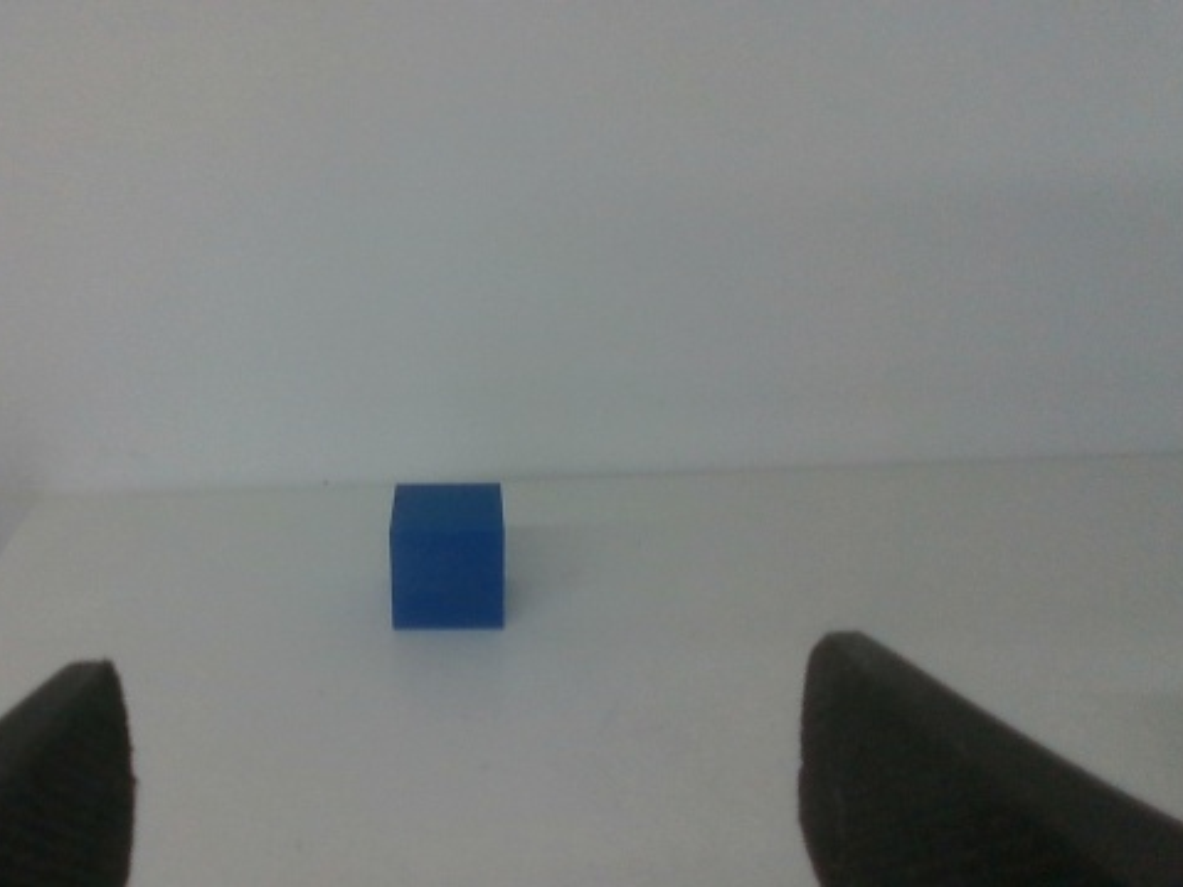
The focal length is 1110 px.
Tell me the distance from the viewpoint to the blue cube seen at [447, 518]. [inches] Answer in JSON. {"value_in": 19}
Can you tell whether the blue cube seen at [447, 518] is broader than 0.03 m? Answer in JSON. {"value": true}
